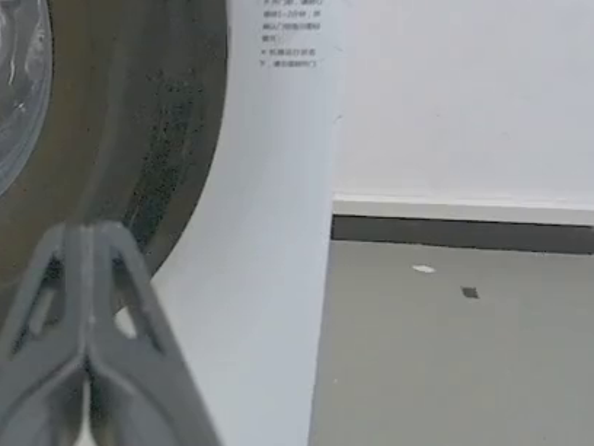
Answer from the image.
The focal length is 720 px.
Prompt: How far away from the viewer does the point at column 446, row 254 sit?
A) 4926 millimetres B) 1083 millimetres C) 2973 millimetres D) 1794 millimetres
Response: B

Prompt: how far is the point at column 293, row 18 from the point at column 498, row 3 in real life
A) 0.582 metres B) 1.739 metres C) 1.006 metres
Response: A

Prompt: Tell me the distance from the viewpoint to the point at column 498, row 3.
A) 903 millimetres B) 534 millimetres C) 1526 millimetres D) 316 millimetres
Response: A

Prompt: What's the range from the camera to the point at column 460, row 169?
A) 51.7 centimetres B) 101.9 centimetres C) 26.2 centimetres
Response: B

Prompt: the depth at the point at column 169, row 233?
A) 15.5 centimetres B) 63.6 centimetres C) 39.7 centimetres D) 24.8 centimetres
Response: C

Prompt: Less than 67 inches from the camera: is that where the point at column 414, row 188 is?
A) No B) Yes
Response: B

